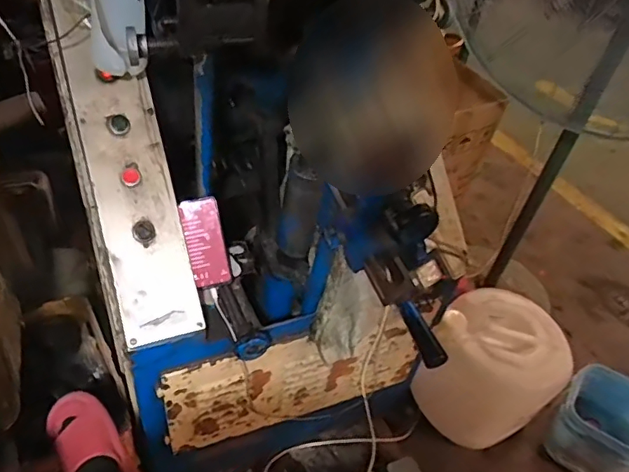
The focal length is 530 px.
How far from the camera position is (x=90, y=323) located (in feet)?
3.77

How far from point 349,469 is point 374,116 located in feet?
2.93

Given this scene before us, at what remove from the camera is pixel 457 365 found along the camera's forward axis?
53.43 inches

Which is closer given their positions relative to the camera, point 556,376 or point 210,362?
point 210,362

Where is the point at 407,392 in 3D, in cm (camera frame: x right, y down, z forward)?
(25.1, 43.2, 149.8)

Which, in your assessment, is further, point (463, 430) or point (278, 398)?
point (463, 430)

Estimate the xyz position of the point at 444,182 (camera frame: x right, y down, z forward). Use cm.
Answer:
(24.4, -10.2, 104.8)

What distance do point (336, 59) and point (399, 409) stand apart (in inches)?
38.28

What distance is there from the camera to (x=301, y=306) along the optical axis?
3.378ft

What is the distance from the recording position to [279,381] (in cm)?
103.0

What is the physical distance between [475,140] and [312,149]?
545mm

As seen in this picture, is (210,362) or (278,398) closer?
(210,362)

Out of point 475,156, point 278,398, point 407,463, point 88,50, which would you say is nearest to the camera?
point 88,50

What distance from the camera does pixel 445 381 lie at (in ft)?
4.60

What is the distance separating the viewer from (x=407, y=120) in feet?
2.97

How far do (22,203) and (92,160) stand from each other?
84.1cm

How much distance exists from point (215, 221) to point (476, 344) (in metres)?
0.74

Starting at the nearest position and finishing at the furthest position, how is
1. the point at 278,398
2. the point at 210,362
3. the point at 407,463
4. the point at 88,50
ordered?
the point at 88,50
the point at 210,362
the point at 278,398
the point at 407,463

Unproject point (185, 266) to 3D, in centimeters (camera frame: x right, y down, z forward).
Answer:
(-21.1, 5.1, 84.9)

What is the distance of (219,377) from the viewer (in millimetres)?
933

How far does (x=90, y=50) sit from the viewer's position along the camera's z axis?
0.78m

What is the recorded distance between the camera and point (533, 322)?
137.6cm

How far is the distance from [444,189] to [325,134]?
0.25 metres
